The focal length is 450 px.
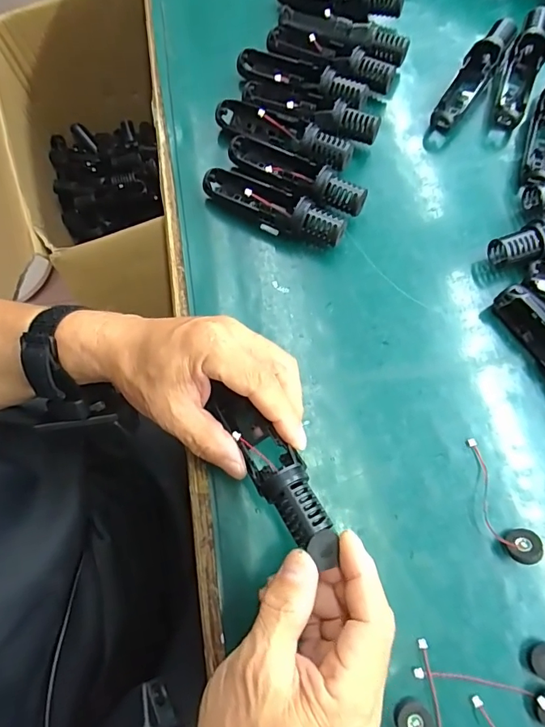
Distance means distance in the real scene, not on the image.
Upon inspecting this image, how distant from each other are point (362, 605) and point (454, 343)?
0.672 feet

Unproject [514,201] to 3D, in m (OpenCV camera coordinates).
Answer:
(0.208, -0.140, 0.389)

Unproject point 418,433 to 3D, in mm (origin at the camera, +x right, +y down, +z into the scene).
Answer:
(105, 50, 324)

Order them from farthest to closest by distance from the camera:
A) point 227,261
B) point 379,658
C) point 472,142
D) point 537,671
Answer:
point 472,142
point 227,261
point 537,671
point 379,658

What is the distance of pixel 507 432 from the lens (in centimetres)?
32.1

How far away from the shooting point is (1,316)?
313 mm

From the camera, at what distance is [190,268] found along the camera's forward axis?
36.9cm

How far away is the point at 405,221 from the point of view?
0.378 metres

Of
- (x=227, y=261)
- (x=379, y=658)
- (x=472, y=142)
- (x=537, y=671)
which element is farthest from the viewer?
(x=472, y=142)

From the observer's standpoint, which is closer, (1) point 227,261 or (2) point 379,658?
(2) point 379,658

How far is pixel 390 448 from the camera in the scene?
32.1 centimetres

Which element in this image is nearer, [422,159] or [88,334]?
[88,334]

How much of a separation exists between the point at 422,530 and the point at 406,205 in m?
0.260

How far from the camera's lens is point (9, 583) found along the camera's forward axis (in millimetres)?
249

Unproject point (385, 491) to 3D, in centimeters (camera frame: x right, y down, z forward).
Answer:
(7.8, 8.9, 31.2)

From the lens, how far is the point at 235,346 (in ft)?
0.882

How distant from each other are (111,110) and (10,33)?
0.566ft

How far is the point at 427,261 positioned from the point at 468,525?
201 mm

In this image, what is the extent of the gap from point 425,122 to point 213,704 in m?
0.463

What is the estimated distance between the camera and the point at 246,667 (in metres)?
0.211

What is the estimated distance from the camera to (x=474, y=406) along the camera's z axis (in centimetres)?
32.9

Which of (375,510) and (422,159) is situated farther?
(422,159)

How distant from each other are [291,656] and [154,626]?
0.232m
